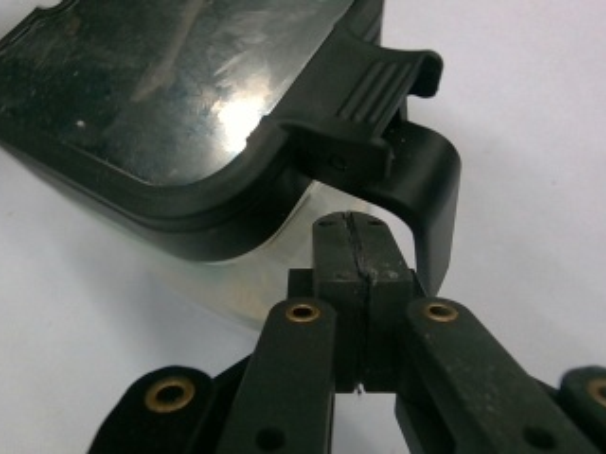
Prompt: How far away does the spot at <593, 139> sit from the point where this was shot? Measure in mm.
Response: The distance between the lens and the spot at <593, 139> is 157 millimeters.

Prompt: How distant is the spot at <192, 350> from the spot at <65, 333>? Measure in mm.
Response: The segment joining the spot at <65, 333> and the spot at <192, 350> has a length of 51 millimeters.

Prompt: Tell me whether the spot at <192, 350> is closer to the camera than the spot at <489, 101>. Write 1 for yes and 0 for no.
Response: 1

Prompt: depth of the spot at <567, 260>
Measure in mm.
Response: The camera sees the spot at <567, 260> at a depth of 137 millimeters.

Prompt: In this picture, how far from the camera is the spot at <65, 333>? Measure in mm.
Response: The spot at <65, 333> appears at a camera distance of 154 millimeters.

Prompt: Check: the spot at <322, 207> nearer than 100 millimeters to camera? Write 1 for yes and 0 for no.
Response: 0

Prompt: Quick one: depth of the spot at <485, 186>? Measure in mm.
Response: From the lens, the spot at <485, 186> is about 155 millimeters away.

